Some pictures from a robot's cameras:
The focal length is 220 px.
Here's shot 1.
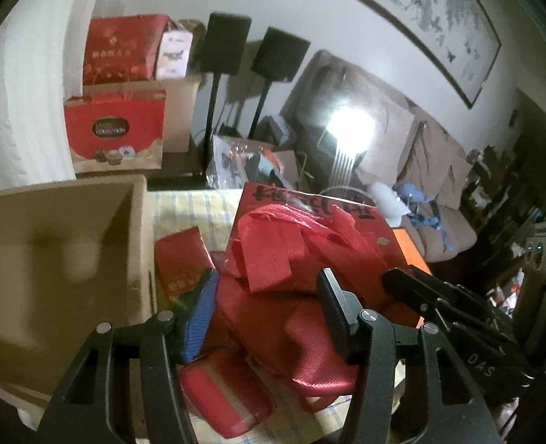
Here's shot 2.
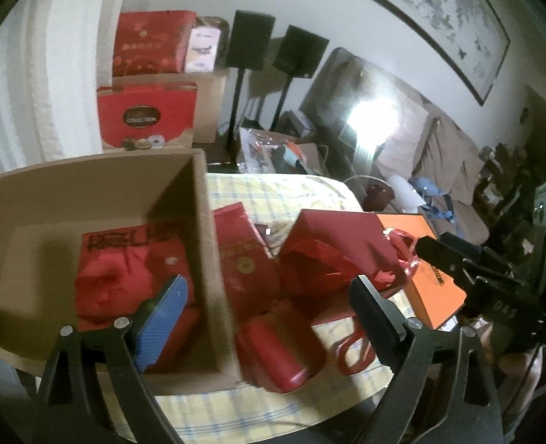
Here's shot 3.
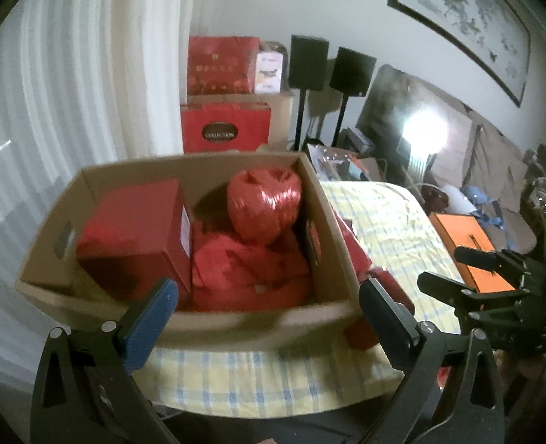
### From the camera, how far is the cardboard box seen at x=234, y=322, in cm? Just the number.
14.2

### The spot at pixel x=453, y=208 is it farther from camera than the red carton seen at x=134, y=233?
yes

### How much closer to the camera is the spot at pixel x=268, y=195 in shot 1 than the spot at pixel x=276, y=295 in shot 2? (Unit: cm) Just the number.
8.5

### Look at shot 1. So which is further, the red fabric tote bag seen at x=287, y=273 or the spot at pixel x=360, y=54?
spot at pixel x=360, y=54

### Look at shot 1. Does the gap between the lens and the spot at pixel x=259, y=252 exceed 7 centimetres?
yes

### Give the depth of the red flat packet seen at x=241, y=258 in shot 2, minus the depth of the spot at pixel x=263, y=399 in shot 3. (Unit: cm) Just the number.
10.5

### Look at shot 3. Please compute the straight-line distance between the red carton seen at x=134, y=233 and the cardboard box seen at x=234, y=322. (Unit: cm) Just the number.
13.8

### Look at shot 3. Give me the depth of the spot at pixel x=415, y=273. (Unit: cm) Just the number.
32.2

